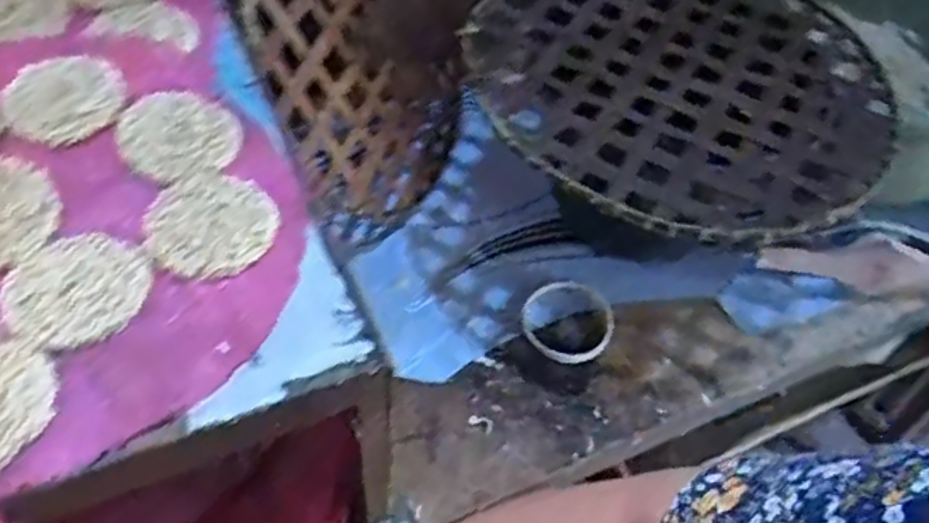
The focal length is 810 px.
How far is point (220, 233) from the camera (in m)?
0.519
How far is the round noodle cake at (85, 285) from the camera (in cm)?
48.3
